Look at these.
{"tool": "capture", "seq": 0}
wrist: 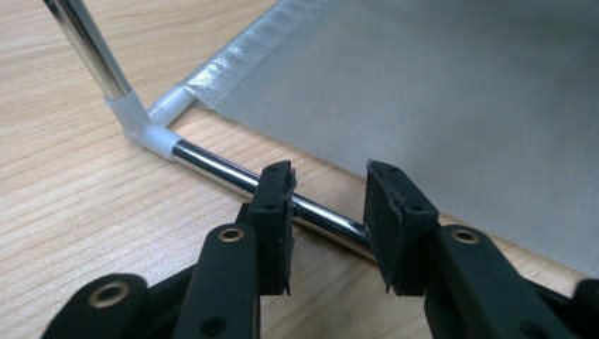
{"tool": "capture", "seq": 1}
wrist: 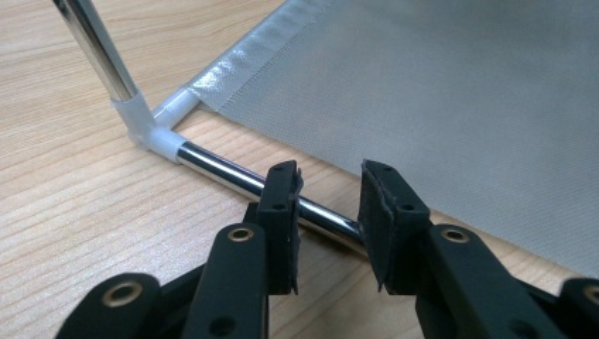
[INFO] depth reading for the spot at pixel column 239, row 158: 0.14 meters
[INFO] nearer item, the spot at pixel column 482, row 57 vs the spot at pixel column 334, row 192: The spot at pixel column 334, row 192
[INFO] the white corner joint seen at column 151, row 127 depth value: 0.13 meters
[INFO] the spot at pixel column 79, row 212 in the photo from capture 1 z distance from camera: 0.12 meters
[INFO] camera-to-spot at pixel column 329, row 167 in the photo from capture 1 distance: 0.13 meters
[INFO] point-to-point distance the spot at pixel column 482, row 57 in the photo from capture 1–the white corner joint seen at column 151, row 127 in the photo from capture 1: 0.19 meters
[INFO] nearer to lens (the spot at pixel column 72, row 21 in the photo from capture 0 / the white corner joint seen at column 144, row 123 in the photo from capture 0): The spot at pixel column 72, row 21 in the photo from capture 0
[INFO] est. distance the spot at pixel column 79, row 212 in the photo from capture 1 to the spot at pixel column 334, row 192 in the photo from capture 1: 0.10 meters
